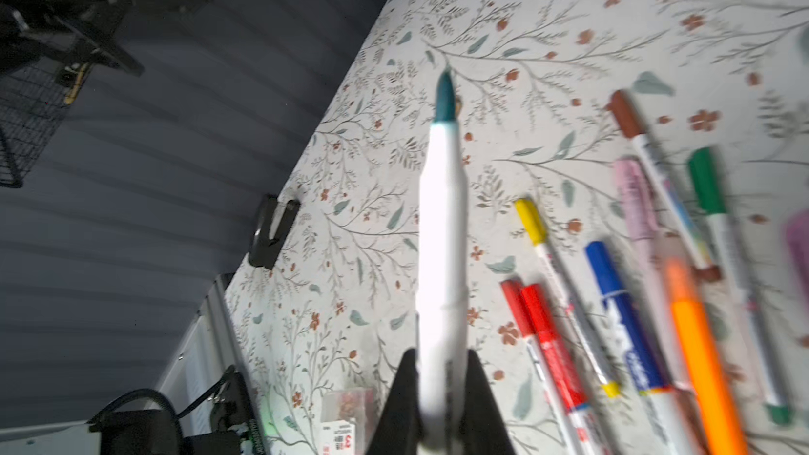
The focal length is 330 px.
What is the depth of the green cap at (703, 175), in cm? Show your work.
Real size ~ 4.0 cm
Edges: (697, 150), (714, 214)
Apparent size = sqrt((714 - 697)**2 + (214 - 150)**2) = 66 px
Depth = focal length * real size / apparent size = 330 * 4.0 / 66 = 20.0 cm
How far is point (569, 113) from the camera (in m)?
0.290
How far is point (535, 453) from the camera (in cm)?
22.0
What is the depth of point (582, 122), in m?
0.280
